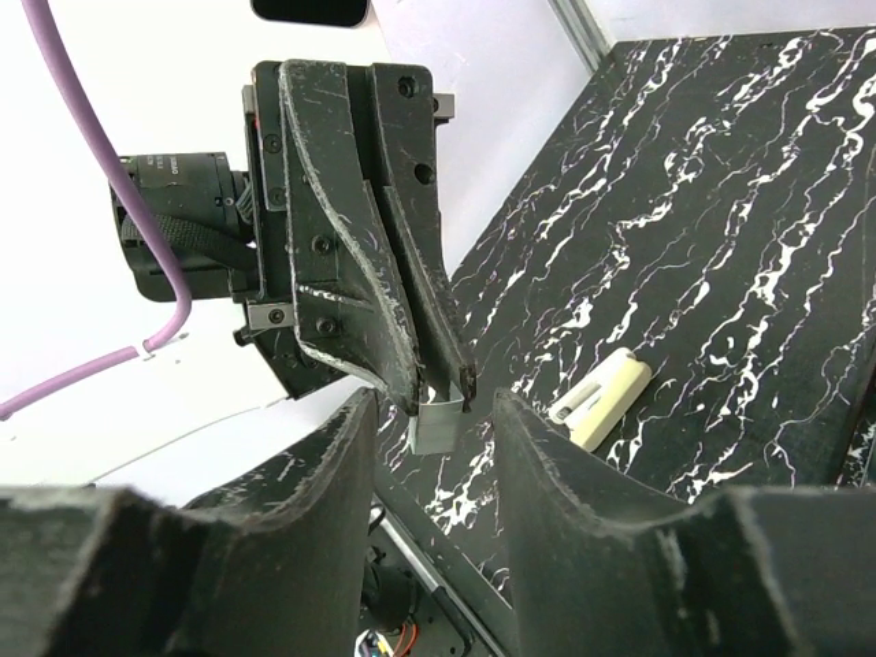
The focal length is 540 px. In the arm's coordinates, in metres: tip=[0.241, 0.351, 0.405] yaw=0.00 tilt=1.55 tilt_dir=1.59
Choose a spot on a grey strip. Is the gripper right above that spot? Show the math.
Grey strip: pixel (438, 429)
Where the gripper would land: (437, 404)
Gap right in the image ~ -0.001 m
Gap up in the image ~ -0.006 m
Image right, in the arm's axes = (cos(yaw), sin(yaw)) = (cos(0.00), sin(0.00)) = (1.000, 0.000)
Image up, in the arm's axes = (-sin(yaw), cos(yaw)) = (0.000, 1.000)
Move = gap right * image right + gap up * image up = -0.001 * (1.000, 0.000) + (-0.006) * (0.000, 1.000) = (-0.001, -0.006) m
Goal = tip + move = (0.241, 0.351) + (-0.001, -0.006) = (0.240, 0.345) m
Distance to move = sqrt((-0.001)**2 + (-0.006)**2) = 0.006 m
Lined up (within 0.02 m)? 0.006 < 0.02, so yes
